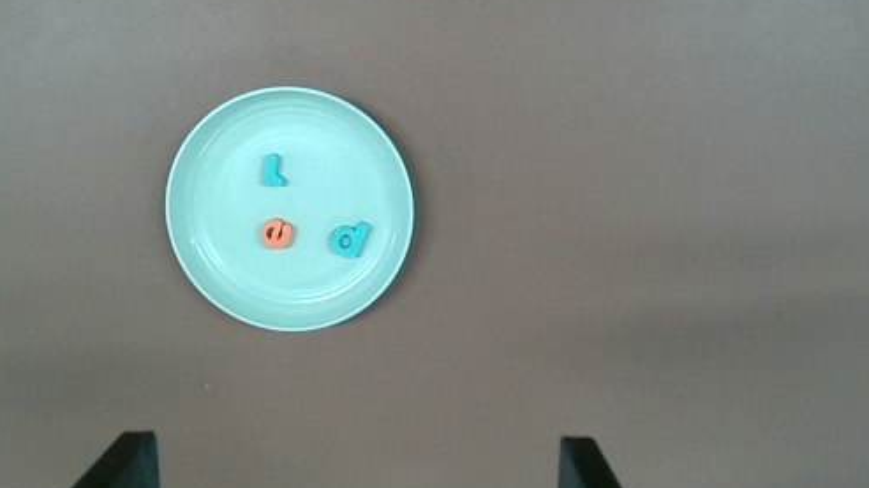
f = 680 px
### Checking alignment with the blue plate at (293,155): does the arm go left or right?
That's left.

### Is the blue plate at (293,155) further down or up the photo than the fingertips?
The blue plate at (293,155) is further up in the photo.

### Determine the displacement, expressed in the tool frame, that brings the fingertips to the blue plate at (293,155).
It's 8.1 centimeters left, 5.2 centimeters up and 40.5 centimeters forward.

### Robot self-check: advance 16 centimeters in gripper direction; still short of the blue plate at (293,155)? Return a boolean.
True

